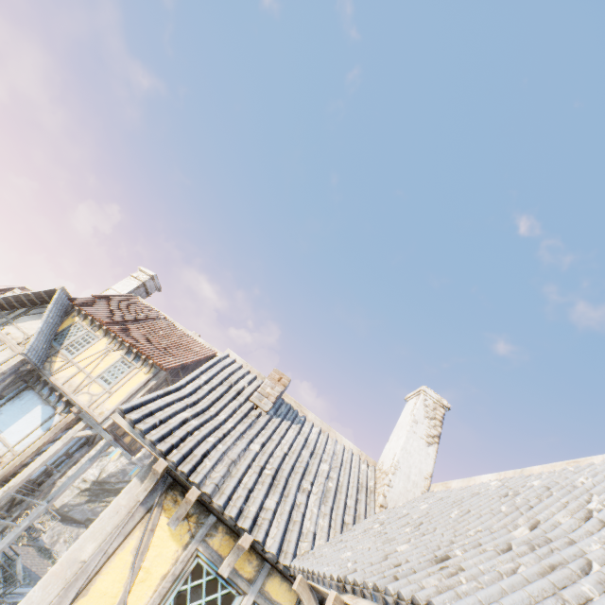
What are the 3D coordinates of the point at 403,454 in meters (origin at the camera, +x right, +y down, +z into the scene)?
(2.42, 3.64, 7.27)

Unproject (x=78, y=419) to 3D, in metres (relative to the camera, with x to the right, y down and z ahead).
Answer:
(-9.43, 4.93, 12.77)

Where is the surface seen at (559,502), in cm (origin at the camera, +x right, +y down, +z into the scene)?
(257, 200, 303)

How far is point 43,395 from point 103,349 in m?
2.80

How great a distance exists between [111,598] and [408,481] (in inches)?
227

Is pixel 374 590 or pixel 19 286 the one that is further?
pixel 19 286

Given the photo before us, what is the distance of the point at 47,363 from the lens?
1322 cm

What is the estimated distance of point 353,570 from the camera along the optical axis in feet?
9.90

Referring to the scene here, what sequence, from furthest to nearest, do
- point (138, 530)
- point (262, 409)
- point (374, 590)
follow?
point (262, 409), point (138, 530), point (374, 590)

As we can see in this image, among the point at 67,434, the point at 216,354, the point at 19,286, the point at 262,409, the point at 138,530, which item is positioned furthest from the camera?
the point at 19,286

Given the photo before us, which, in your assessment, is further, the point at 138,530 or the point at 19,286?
the point at 19,286

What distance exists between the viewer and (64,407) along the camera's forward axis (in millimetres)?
12539

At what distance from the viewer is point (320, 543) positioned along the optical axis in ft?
16.4

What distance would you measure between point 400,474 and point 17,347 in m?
16.1

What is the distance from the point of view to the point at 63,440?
11.7 meters

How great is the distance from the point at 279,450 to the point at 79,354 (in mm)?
12031

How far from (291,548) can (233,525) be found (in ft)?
3.18

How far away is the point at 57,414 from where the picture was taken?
1245 cm

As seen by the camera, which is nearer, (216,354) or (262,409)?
(262,409)

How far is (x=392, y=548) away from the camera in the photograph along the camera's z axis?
3.52 m

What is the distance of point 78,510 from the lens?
35.8 m

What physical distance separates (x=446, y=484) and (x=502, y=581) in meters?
5.56

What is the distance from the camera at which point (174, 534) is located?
4.53m
